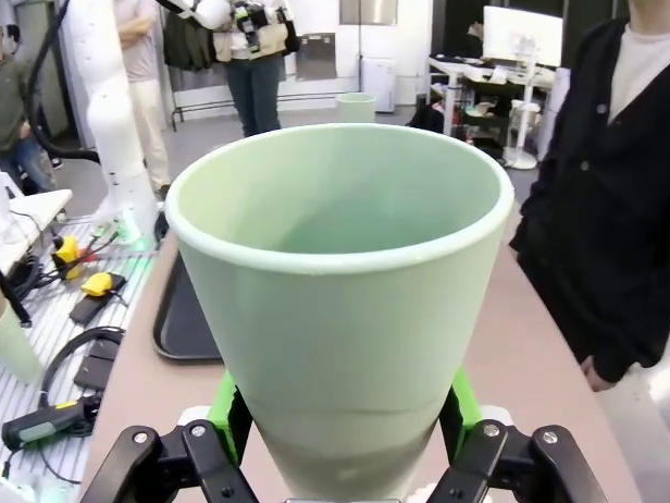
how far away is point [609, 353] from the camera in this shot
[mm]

542 mm

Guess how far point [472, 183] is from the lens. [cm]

9.4 cm

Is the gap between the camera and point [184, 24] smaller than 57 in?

no

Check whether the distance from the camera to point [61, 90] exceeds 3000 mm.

yes

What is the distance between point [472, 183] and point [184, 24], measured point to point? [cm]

421.8 cm

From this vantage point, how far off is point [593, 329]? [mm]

569 mm

